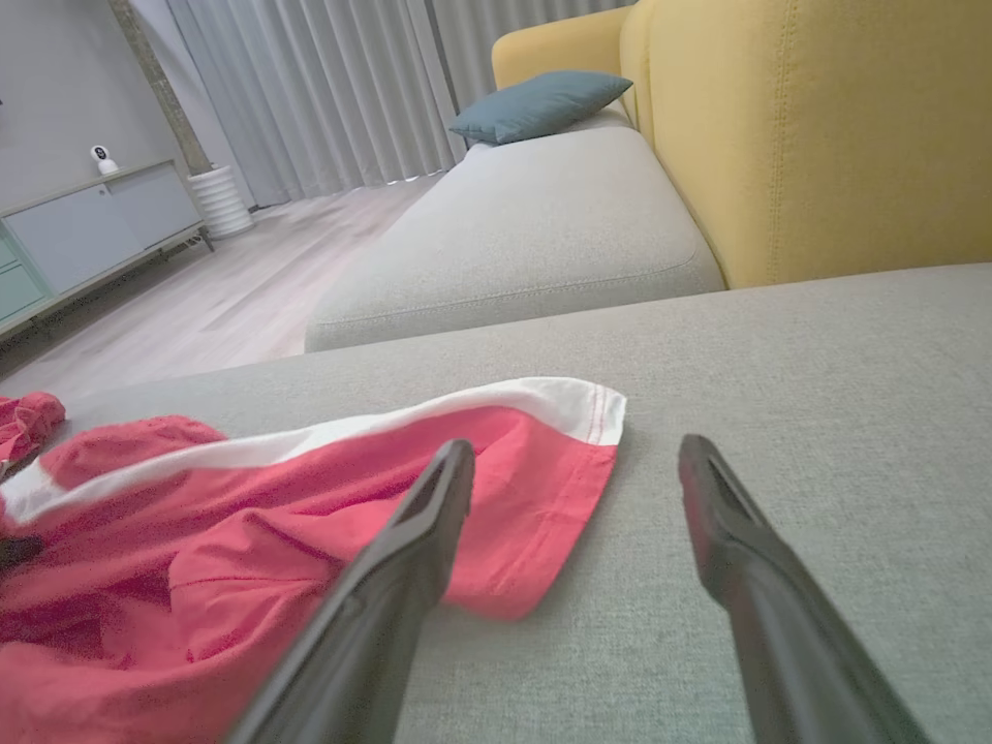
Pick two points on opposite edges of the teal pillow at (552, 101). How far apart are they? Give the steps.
Actual span: about 53.3 cm
Edges: (462, 136), (618, 76)
Span in pixels = sqrt((618 - 462)^2 + (136 - 76)^2) = 167 px
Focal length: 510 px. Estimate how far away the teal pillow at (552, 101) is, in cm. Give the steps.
Distance from the camera = focal length * actual span / span in pixels = 510 * 53.3 / 167 = 162.8 cm
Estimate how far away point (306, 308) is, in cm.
173.0
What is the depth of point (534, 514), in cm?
22.9
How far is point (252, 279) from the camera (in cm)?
217.4
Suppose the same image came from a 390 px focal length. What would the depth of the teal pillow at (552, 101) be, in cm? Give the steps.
Distance from the camera = focal length * actual span / span in pixels = 390 * 53.3 / 167 = 124.5 cm
